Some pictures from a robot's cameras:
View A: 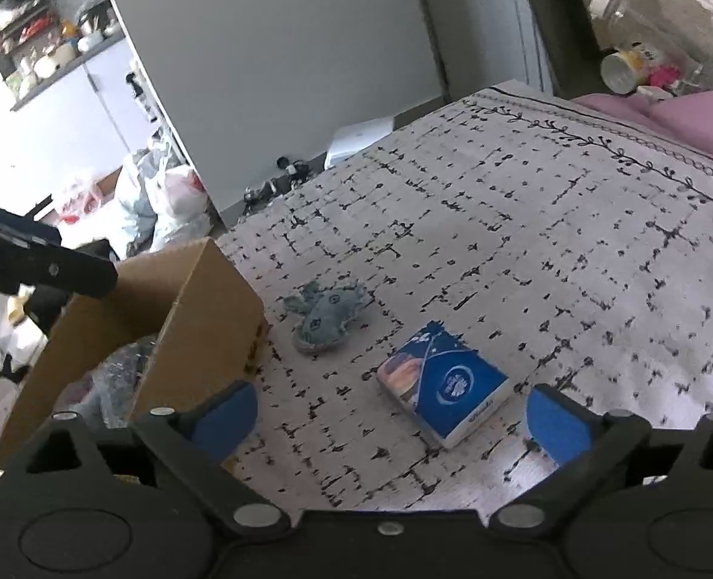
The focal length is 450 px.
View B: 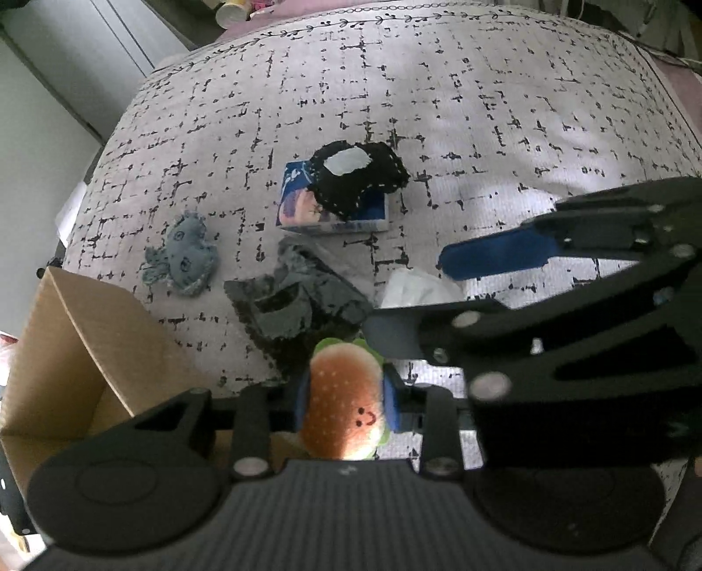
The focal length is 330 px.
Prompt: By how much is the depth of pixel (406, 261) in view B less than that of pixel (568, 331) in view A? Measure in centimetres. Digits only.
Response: 7.2

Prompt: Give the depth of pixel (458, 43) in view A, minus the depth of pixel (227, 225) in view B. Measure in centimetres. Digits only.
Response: 107.0

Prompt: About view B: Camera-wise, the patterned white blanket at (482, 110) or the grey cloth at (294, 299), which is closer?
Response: grey cloth

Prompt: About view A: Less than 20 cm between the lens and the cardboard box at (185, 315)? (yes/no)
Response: no

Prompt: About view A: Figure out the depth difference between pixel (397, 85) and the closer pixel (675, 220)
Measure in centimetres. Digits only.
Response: 117.8

